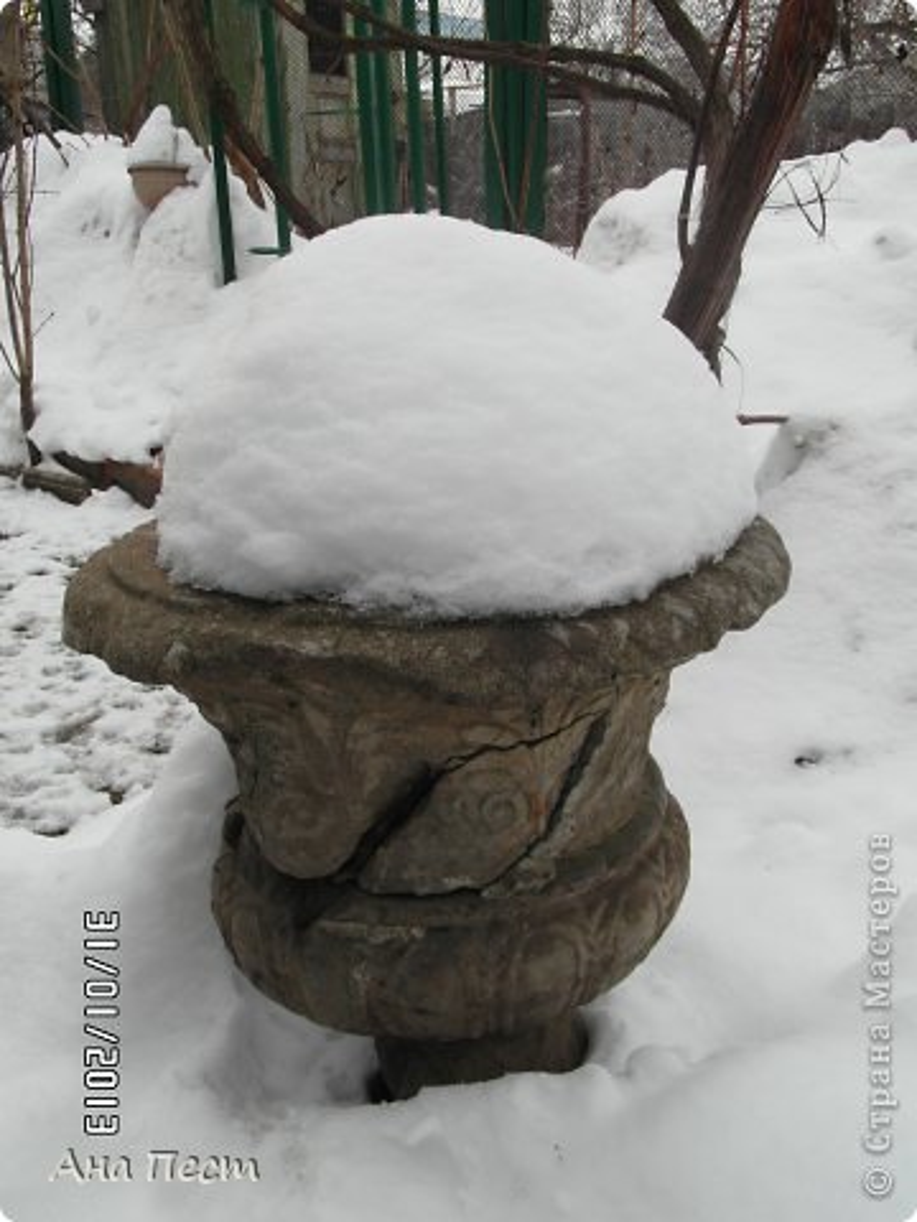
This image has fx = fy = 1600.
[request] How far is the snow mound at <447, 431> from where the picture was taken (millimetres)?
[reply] Estimated at 1014 millimetres.
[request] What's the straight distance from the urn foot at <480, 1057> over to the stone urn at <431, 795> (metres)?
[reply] Roughly 0.264 metres in a straight line.
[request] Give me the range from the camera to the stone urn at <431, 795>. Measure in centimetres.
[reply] Depth: 107.6 centimetres.
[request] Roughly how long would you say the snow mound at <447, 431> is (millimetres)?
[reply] 363 millimetres, roughly.
